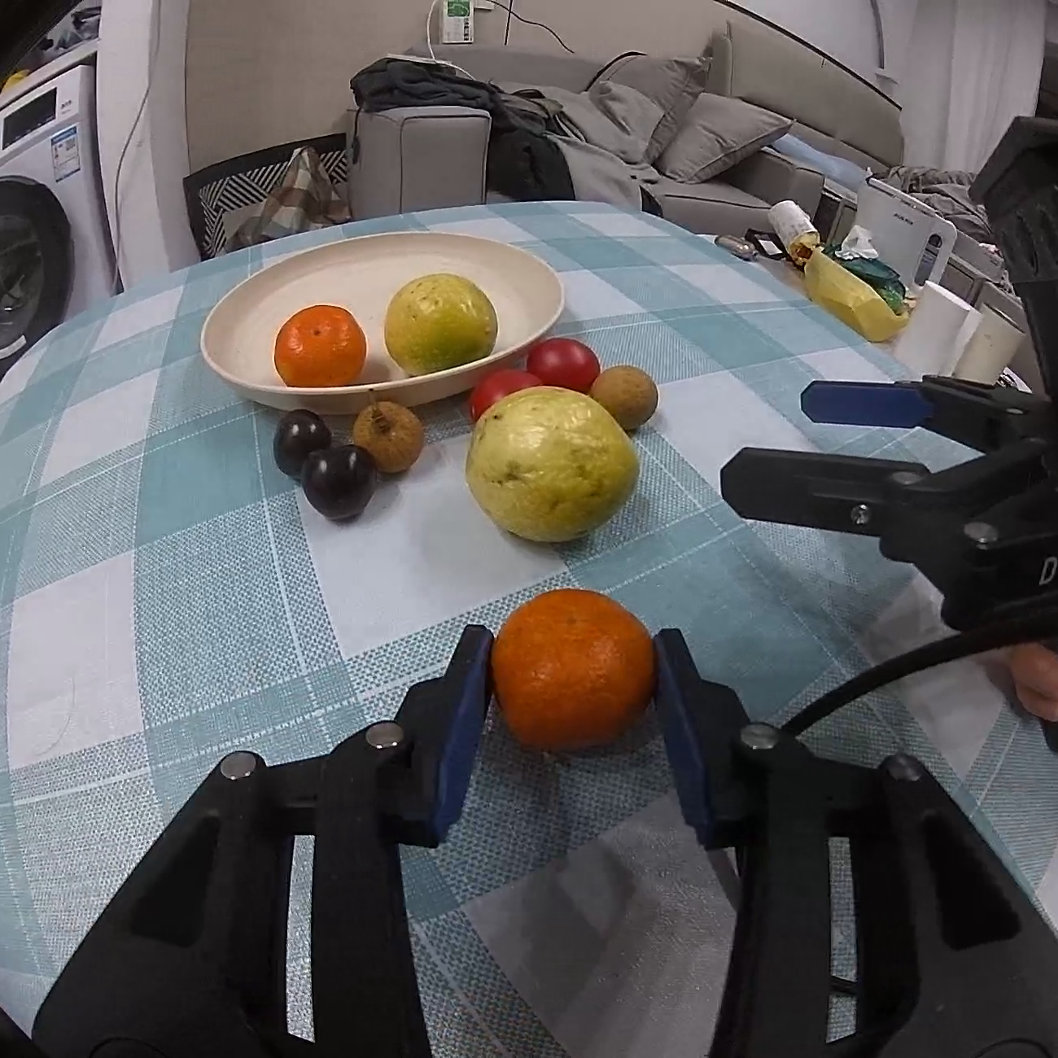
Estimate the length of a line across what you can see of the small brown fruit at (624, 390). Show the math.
True size ~ 3.4 cm
Edge pixels: (604, 370), (651, 416)
Apparent size = sqrt((651 - 604)**2 + (416 - 370)**2) = 66 px
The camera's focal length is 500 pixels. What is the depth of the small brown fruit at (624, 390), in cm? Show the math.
Depth = focal length * true size / apparent size = 500 * 3.4 / 66 = 25.8 cm
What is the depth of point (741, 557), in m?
0.219
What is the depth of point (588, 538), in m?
0.215
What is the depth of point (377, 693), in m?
0.157
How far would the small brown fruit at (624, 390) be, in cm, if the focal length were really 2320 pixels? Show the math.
Depth = focal length * true size / apparent size = 2320 * 3.4 / 66 = 119.5 cm
